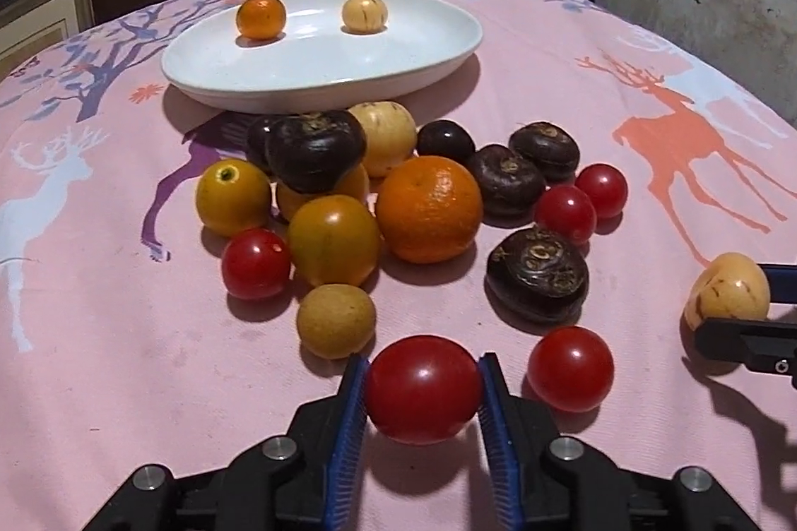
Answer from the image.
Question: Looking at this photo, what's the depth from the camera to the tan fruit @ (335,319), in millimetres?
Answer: Close to 145 millimetres.

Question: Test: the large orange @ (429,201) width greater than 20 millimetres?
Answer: Yes

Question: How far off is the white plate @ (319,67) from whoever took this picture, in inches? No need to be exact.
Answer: Approximately 12 inches.

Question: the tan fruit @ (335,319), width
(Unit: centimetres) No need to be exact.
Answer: 3 centimetres wide.

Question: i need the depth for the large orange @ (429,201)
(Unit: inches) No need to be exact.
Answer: Roughly 7 inches from the viewpoint.

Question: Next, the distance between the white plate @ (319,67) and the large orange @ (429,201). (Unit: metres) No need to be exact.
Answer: About 0.21 metres.

